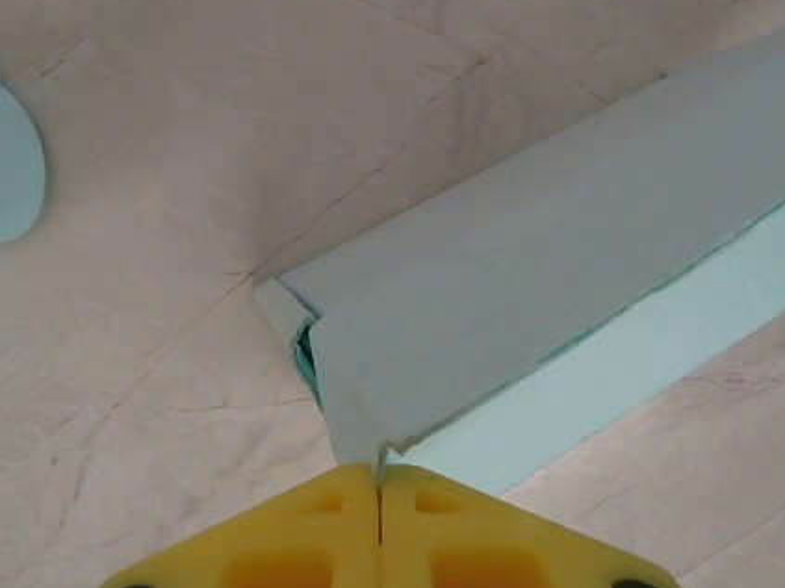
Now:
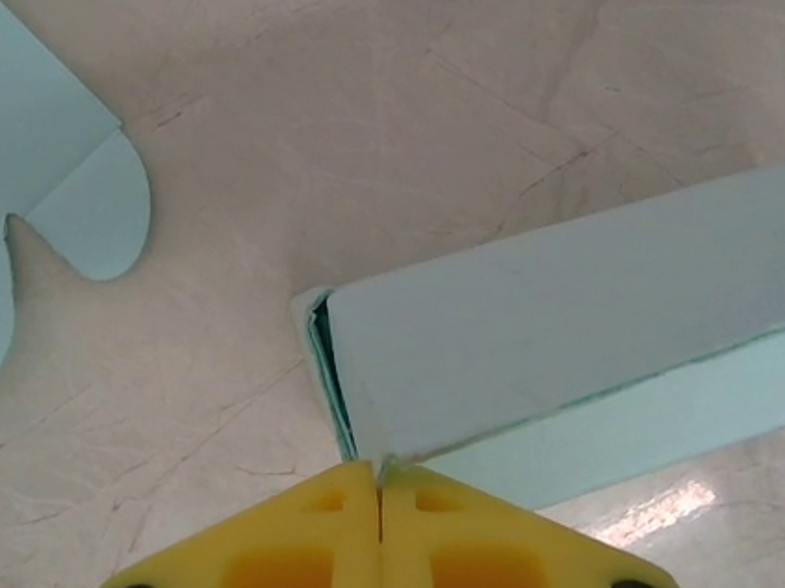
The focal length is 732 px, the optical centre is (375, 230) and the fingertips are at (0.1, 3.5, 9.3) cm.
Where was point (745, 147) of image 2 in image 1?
[639, 41]
